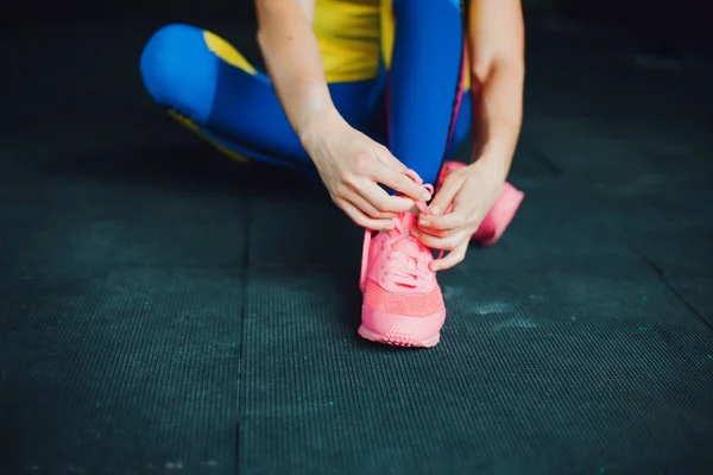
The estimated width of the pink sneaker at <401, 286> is 0.3 feet.
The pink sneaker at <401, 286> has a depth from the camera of 4.5 feet.
